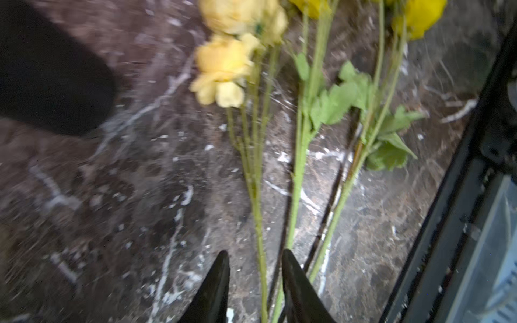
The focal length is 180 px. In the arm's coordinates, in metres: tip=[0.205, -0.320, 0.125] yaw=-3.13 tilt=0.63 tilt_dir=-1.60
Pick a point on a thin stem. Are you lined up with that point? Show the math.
Thin stem: pixel (259, 212)
Going straight down, the gripper lands at: (251, 220)
Offset right in the image ~ 0.008 m
Offset up in the image ~ 0.008 m
Image right, in the arm's axes = (cos(yaw), sin(yaw)) = (cos(-3.13), sin(-3.13)) = (-1.000, -0.012)
Image up, in the arm's axes = (-sin(yaw), cos(yaw)) = (0.012, -1.000)
Move = offset right * image right + offset up * image up = 0.008 * (-1.000, -0.012) + 0.008 * (0.012, -1.000) = (-0.008, -0.008) m
Target = tip + move = (0.205, -0.320) + (-0.008, -0.008) = (0.197, -0.328) m
Distance to move = sqrt((-0.008)**2 + (-0.008)**2) = 0.011 m
Lined up (within 0.02 m)? 0.011 < 0.02, so yes
